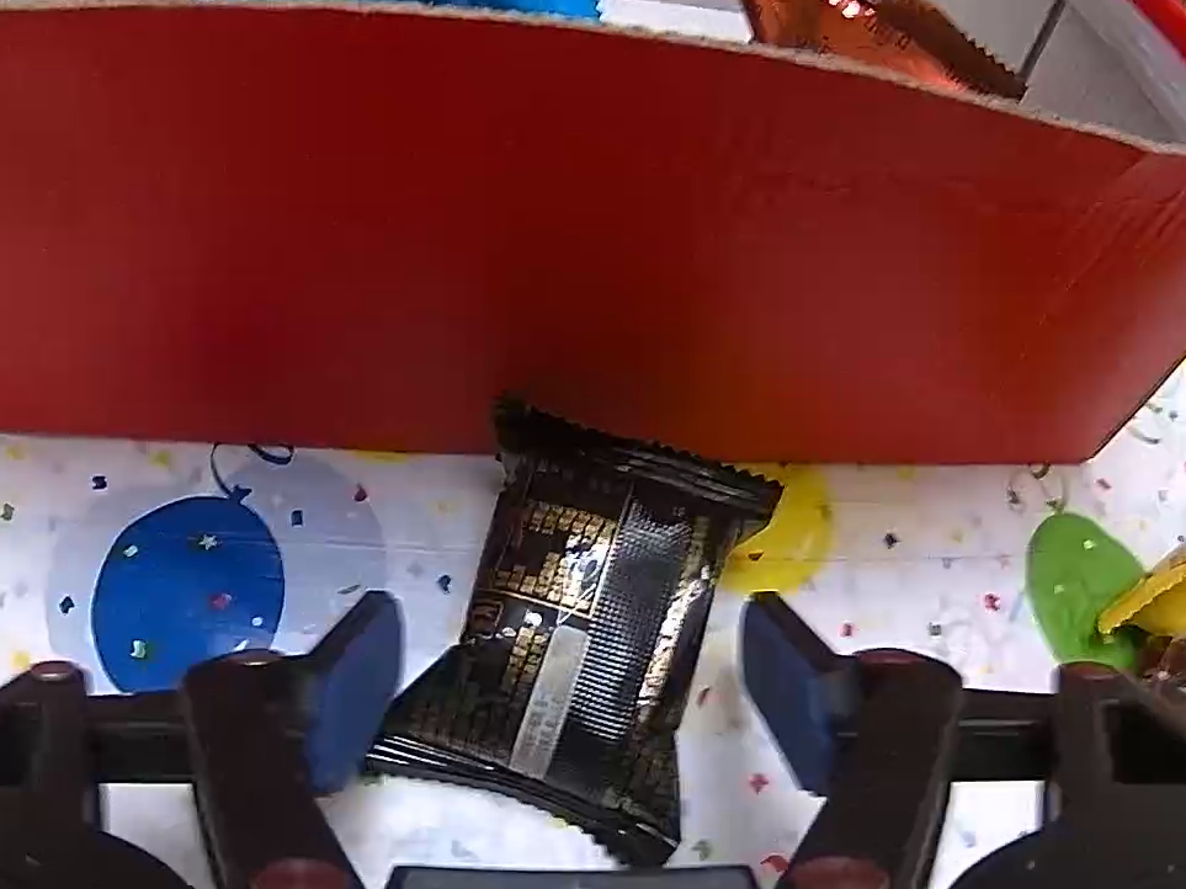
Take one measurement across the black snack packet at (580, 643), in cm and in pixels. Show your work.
True span ≈ 6.7 cm
Opposite edges: (523, 800), (653, 445)
Span in pixels = √((653 - 523)² + (800 - 445)²) = 378 px
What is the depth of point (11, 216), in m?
0.13
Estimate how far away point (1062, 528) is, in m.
0.21
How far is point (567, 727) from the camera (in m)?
0.14
